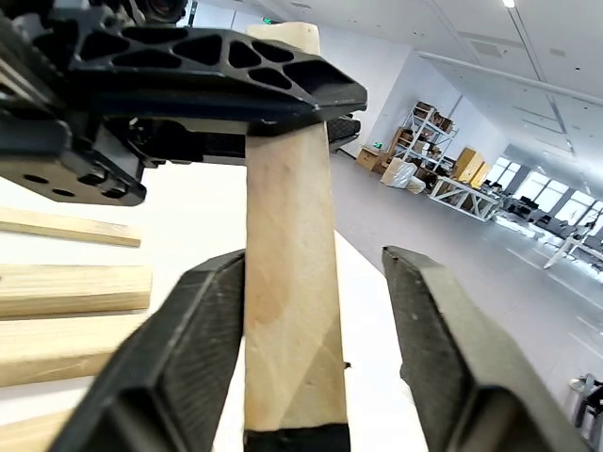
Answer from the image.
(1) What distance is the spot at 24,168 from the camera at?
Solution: 8.5 cm
